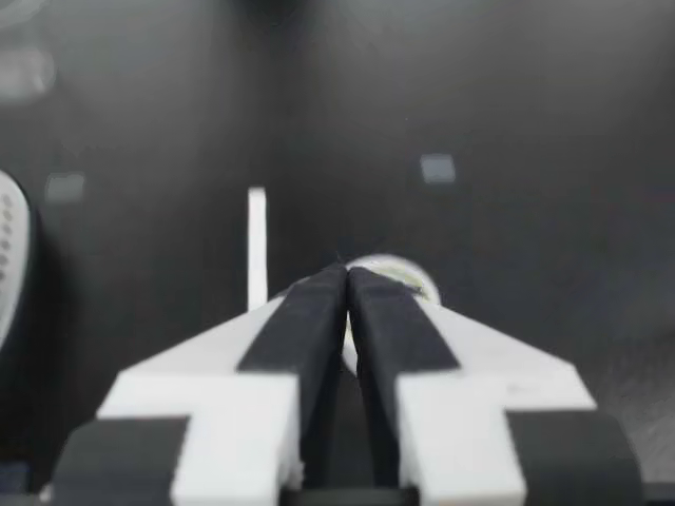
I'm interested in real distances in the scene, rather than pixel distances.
I'm wondering how far the point at (372, 23) is from the point at (461, 142). Roughly is fine. Spell it out.
Five inches
Distance of the point at (340, 219) from the lens? Roughly is fine. Spell it out.
Fourteen inches
Given 10 inches, is the point at (602, 170) nearer the camera than that?
No
